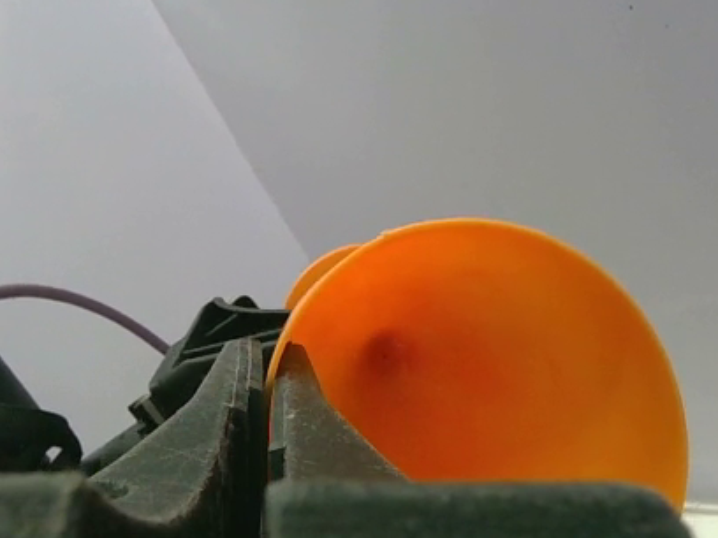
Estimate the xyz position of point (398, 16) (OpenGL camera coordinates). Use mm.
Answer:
(39, 255, -704)

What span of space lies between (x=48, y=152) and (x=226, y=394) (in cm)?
81.8

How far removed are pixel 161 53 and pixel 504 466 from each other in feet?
2.952

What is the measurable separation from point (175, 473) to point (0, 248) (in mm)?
793

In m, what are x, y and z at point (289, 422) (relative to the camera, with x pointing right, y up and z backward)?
(-0.010, -0.021, -0.095)

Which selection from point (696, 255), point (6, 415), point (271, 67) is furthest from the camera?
point (271, 67)

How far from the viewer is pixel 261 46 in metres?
0.859

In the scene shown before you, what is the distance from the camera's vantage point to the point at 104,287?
2.707 ft

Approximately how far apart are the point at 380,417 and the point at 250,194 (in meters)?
0.818

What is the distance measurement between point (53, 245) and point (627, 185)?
629 millimetres

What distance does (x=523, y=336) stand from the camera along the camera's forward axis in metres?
0.181

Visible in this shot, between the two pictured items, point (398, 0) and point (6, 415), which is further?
point (398, 0)

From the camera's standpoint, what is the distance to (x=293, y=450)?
0.086 metres

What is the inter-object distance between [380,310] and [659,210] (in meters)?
0.520

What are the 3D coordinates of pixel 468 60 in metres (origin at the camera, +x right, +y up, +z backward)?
(0.105, 0.201, -0.677)

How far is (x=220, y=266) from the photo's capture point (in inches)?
36.45

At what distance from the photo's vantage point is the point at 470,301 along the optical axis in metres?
0.182

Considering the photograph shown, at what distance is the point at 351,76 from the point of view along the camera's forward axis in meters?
0.788

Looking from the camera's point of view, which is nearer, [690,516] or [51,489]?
[51,489]

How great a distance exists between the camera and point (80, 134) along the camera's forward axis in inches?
33.49

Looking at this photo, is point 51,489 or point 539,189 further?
point 539,189

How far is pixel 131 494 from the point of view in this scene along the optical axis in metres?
0.069

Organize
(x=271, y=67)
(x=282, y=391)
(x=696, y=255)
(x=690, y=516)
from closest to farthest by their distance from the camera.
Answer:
(x=282, y=391) → (x=696, y=255) → (x=690, y=516) → (x=271, y=67)
